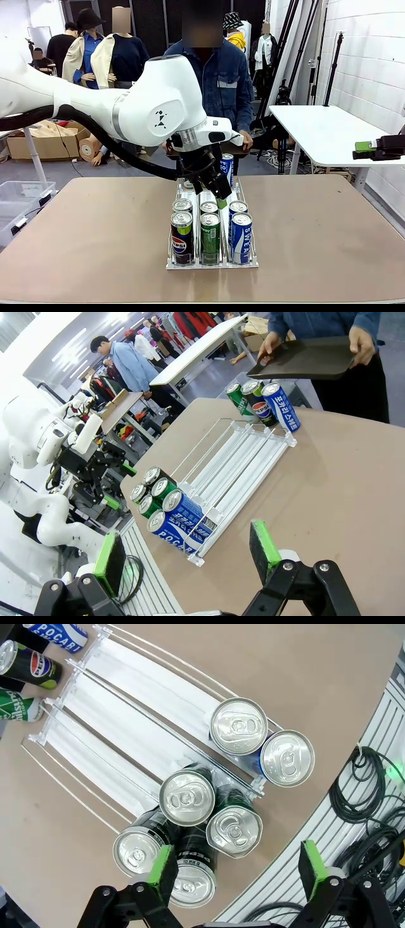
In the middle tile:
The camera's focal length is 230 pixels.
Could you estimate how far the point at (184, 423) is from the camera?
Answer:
Looks like 102.9 centimetres.
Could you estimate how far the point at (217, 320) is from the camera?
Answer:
Looks like 361.8 centimetres.
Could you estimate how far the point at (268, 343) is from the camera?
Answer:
Looks like 69.1 centimetres.
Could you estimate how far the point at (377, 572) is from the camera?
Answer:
Looks like 25.5 centimetres.
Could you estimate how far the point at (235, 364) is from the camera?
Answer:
Looks like 341.7 centimetres.
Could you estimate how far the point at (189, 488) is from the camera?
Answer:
Looks like 65.1 centimetres.
